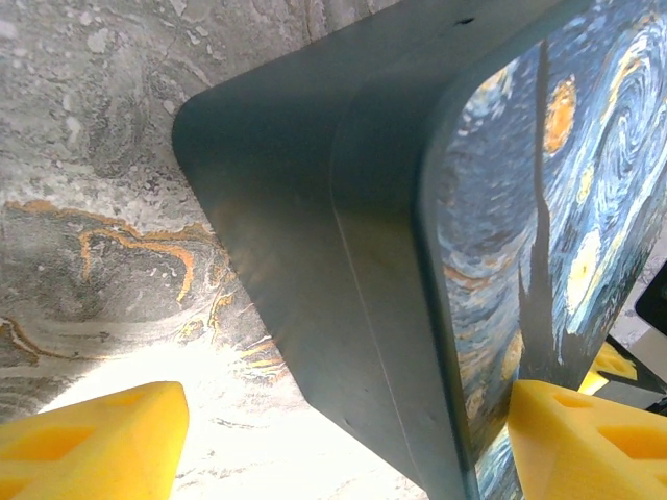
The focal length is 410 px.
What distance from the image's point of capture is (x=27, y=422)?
0.07 metres

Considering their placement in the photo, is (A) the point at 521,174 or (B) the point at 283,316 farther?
(B) the point at 283,316

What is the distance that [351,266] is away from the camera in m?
0.07

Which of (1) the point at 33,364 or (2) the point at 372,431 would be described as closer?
(1) the point at 33,364

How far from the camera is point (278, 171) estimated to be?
0.07m

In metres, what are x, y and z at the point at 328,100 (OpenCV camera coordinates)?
(-0.001, -0.023, 0.062)

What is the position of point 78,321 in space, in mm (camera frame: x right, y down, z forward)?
(-60, 16, 94)

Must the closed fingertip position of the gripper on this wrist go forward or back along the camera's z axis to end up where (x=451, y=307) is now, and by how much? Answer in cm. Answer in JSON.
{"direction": "back", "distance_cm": 3.3}

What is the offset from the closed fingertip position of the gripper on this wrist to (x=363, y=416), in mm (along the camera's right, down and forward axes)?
(5, 10, 18)

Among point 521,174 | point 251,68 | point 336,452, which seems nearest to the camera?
point 521,174

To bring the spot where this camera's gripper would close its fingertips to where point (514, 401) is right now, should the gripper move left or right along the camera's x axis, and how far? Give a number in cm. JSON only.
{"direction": "right", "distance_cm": 3.7}

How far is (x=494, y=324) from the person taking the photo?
0.07m

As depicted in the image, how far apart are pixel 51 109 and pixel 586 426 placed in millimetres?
116

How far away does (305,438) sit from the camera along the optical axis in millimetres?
163

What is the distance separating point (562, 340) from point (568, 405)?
38 mm

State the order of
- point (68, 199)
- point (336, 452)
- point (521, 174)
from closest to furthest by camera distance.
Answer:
point (521, 174), point (68, 199), point (336, 452)

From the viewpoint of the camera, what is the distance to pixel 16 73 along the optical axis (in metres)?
0.08

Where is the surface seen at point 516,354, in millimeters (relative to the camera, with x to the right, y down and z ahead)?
(38, 22, 87)

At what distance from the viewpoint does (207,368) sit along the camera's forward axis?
12.2 cm

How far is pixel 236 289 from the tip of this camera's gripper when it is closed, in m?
0.05

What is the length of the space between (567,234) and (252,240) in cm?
7.1

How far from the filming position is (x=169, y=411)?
86mm

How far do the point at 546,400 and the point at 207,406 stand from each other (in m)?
0.10

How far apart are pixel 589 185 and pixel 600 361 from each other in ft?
0.44

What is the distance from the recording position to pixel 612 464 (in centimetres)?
5.8

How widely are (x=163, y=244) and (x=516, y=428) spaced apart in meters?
0.09

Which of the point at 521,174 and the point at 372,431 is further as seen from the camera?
the point at 372,431
